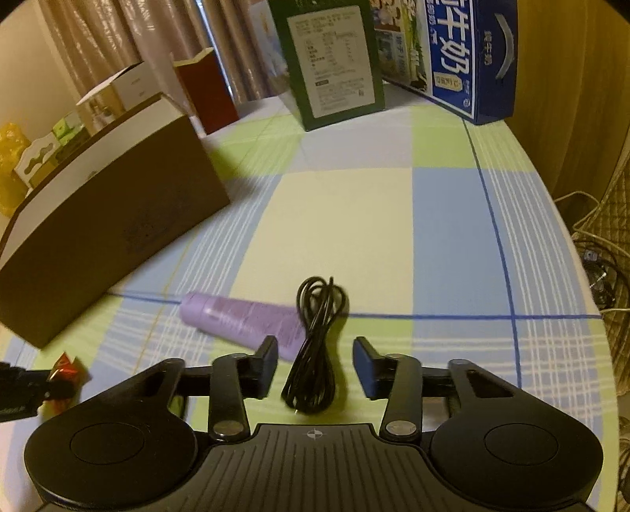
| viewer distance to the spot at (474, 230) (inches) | 8.9 |
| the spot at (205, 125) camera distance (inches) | 17.8 |
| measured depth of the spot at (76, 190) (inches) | 8.0 |
